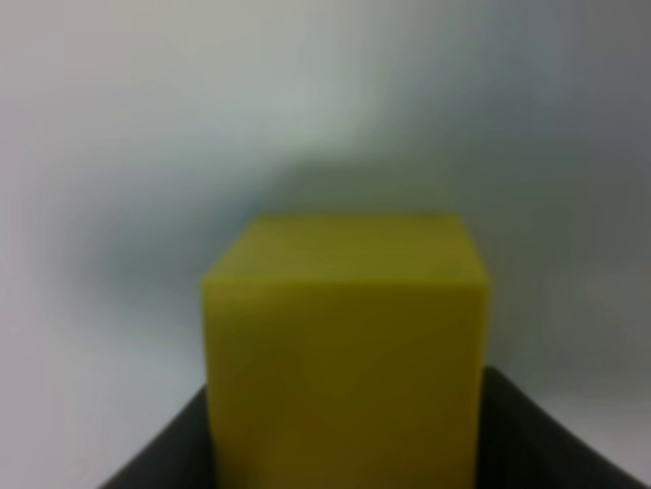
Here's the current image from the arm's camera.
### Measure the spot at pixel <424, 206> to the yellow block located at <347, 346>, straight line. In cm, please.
Just about 4 cm.

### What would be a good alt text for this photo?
A blurry close-up of a yellow block between dark gripper fingers, against a pale grey background.

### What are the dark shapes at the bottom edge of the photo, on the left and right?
They look like the fingers of a gripper.

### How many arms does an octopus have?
An octopus has eight arms.

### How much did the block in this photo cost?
The photo gives no way to tell what the block cost.

